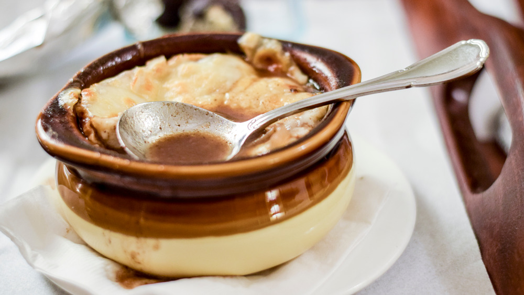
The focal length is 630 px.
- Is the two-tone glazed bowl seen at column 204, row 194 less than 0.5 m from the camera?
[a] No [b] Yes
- [b] Yes
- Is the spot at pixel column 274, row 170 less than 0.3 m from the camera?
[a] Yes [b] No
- [a] Yes
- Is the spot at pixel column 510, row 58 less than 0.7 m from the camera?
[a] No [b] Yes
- [b] Yes
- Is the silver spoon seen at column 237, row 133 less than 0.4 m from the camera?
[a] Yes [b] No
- [a] Yes
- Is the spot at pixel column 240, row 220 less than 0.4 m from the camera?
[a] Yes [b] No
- [a] Yes
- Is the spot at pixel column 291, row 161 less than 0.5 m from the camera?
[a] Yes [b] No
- [a] Yes
